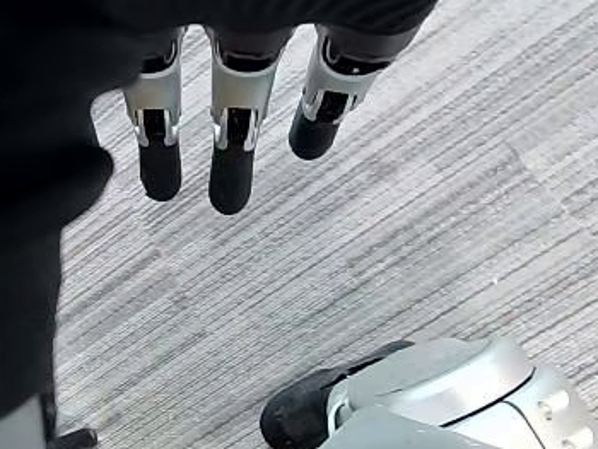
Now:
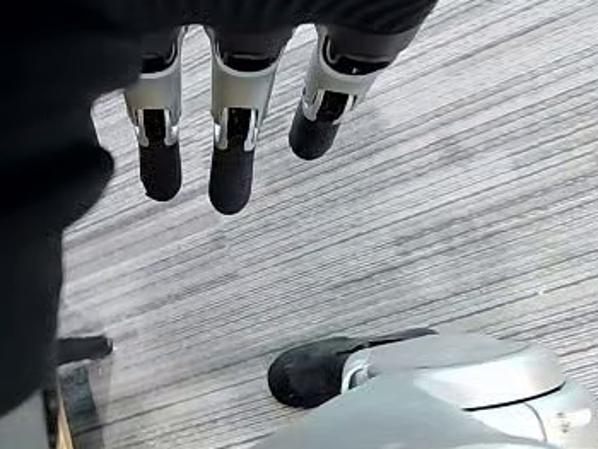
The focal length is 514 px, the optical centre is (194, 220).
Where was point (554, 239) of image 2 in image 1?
[493, 229]
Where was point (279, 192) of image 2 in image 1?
[227, 241]
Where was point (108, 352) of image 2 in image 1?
[93, 444]
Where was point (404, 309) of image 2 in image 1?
[373, 328]
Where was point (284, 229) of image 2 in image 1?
[240, 277]
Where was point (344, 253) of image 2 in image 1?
[303, 286]
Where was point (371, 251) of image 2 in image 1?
[328, 279]
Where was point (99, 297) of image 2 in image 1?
[74, 388]
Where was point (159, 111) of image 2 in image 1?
on the gripper
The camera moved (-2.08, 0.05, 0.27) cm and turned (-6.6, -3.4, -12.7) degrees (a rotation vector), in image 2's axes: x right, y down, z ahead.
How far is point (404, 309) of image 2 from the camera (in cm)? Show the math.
Same point in image 1: (373, 328)
Lens distortion: small
Without the rotation = (373, 328) rotated by (6.6, 3.4, 12.7) degrees = (382, 309)
Disparity in x = 382 − 404 = -22 px
Pixels from centre = 382 − 194 = 188 px
Depth = (focal length × move right − pixels from centre × move ahead) / disparity = (514 × (-2.08) − 188 × 0.27) / (-22) = (-1069.12 − 50.76) / (-22) = -1119.88 / (-22) = 50.9 cm
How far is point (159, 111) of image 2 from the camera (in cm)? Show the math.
Same point in image 1: it moves with the camera, so can't triangulate
Depth by eye ≈ 14.6 cm
